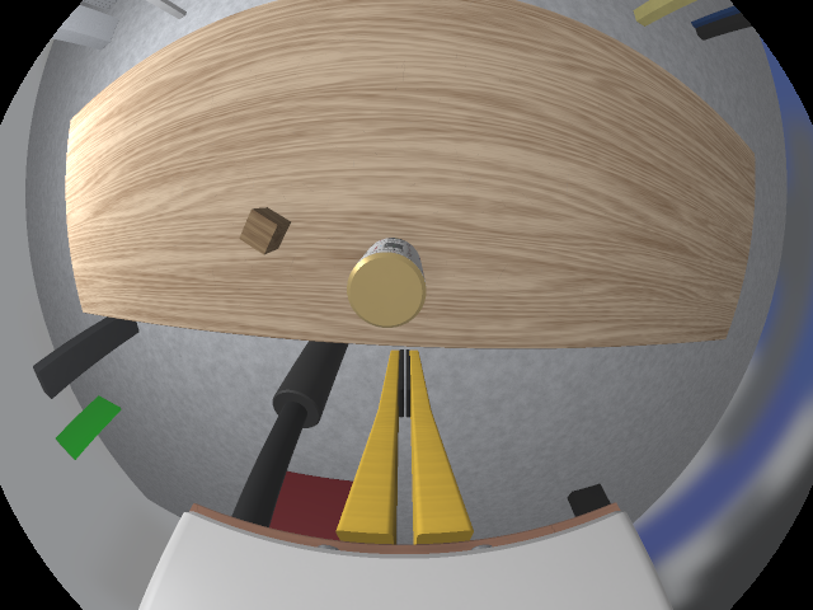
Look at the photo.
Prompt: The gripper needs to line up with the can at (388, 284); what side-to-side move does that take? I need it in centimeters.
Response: Roughly 1.5 centimeters to the left for the can at (388, 284).

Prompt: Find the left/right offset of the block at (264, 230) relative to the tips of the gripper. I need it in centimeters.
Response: 16.8 centimeters to the left, more or less.

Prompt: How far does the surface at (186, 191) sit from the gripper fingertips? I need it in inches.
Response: The surface at (186, 191) is 16.9 inches away.

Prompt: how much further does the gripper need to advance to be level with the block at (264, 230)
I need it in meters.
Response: 0.178 meters forward.

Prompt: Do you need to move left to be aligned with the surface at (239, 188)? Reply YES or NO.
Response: YES.

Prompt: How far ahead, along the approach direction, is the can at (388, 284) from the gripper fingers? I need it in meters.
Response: About 0.109 meters.

